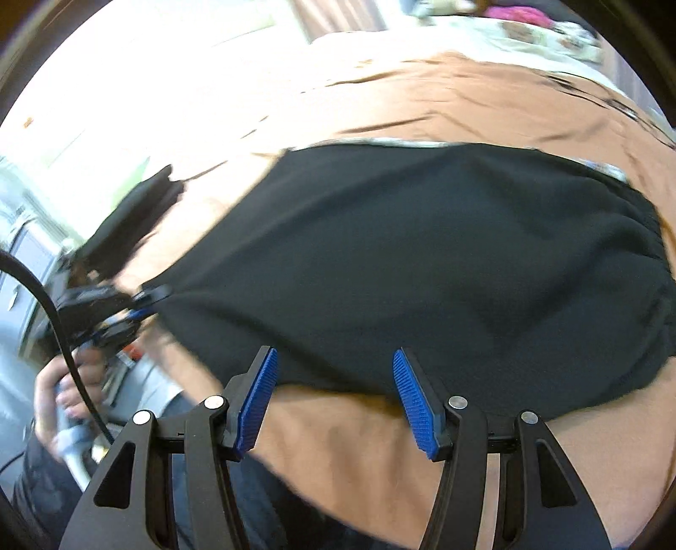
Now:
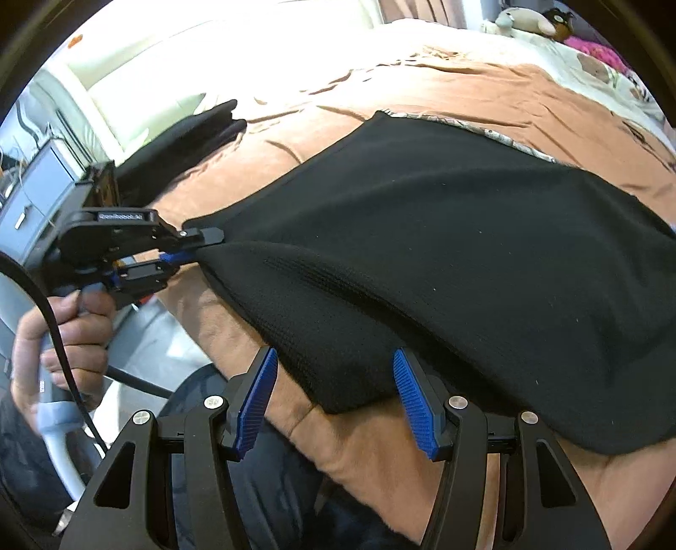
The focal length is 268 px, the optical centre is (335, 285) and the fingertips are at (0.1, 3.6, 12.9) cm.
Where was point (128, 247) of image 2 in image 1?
[104, 312]
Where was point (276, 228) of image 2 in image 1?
[210, 273]
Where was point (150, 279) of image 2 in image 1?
[124, 333]
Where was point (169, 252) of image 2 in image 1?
[135, 309]
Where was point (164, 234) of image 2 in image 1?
[125, 299]
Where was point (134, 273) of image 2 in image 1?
[112, 330]
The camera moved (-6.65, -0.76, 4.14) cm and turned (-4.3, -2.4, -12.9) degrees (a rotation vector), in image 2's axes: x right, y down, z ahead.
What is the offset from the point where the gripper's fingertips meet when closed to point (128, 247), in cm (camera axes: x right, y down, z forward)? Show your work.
Match in image 1: (104, 312)
Lens distortion: too large to triangulate
Depth by eye ≈ 15.5 cm
Right of the camera ≈ -15.5 cm
Down from the camera ≈ -2.9 cm
Offset = (right, down, depth) - fingertips = (-15.5, -2.9, 15.5) - (0.1, 3.6, 12.9) = (-15.6, -6.5, 2.6) cm
Between the fingers? no
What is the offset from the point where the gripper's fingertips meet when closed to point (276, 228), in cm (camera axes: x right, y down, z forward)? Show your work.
Match in image 1: (210, 273)
Lens distortion: too large to triangulate
Depth by eye ≈ 20.3 cm
Right of the camera ≈ -4.6 cm
Down from the camera ≈ -4.5 cm
Offset = (right, down, depth) - fingertips = (-4.6, -4.5, 20.3) - (0.1, 3.6, 12.9) = (-4.7, -8.1, 7.4) cm
Between the fingers? no
